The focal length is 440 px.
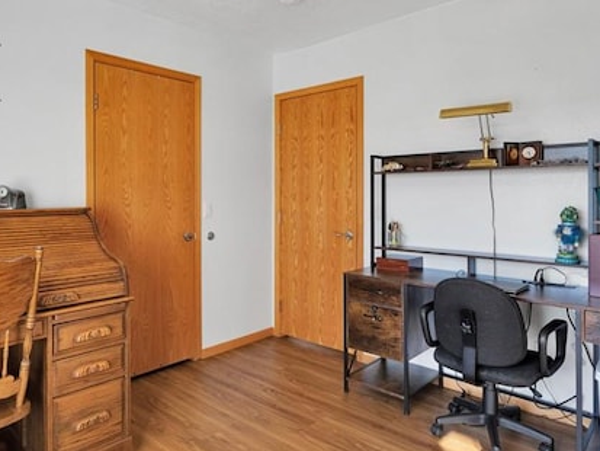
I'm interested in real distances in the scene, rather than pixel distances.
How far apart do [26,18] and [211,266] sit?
2.18 m

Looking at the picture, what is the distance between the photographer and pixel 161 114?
315 cm

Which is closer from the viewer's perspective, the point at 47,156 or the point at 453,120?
the point at 47,156

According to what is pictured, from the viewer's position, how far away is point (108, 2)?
2749mm

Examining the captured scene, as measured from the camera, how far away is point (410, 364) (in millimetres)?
3455

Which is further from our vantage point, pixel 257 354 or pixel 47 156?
pixel 257 354

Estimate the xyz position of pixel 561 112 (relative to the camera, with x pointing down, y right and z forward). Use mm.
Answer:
(-675, 1527, 2743)

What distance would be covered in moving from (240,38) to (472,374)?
9.74 feet

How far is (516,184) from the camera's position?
2.90 metres

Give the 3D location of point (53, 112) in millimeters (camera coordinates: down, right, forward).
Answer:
(-698, -1537, 2542)

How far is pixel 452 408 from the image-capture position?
9.38 feet

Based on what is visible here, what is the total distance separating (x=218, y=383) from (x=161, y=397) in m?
0.41

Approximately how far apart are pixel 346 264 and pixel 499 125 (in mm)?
1524

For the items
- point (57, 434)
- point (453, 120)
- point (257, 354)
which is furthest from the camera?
point (257, 354)

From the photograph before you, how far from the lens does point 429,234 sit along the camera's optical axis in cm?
329

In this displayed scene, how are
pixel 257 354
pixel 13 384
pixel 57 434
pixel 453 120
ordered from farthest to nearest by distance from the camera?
pixel 257 354 → pixel 453 120 → pixel 57 434 → pixel 13 384

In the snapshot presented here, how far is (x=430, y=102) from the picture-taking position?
127 inches

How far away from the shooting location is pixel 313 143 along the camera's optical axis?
12.6 ft

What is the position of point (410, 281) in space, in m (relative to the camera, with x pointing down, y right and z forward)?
(0.33, 0.66, 2.82)

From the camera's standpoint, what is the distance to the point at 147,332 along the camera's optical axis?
319 cm

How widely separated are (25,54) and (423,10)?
268 cm

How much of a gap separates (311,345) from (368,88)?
2.23 m

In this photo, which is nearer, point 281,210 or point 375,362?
point 375,362
